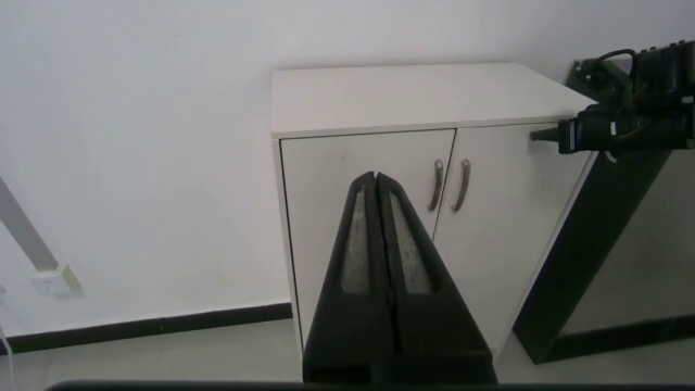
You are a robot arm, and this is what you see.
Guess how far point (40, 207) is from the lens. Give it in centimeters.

71.3 cm, roughly.

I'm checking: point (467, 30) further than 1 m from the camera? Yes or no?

no

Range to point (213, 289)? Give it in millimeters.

929 mm, roughly.

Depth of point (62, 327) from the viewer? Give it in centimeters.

About 92.0 cm.

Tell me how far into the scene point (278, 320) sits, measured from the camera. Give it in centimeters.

The depth is 103.3 cm.

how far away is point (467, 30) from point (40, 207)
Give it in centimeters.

My estimate is 91.0 cm.

